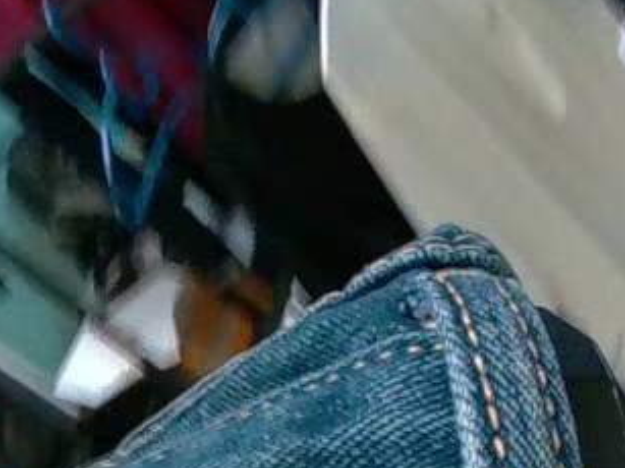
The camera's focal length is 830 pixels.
Prompt: Say how far the spot at pixel [530, 458] is from the spot at pixel [292, 31]. In millimeters, please. Number only.
Response: 756

Prompt: is the spot at pixel [569, 76] further away than 1000 mm from cam
True or false?
Response: false

Prompt: Estimate depth: the spot at pixel [540, 153]. In millimeters, please. Number only.
Response: 768

Prompt: Can you tell how far the spot at pixel [542, 141] is from the camera? In millimeters, please. Number only.
Response: 771

Prompt: 2000 mm — is the spot at pixel [481, 202] closer than that to the camera? True or false?
Response: true

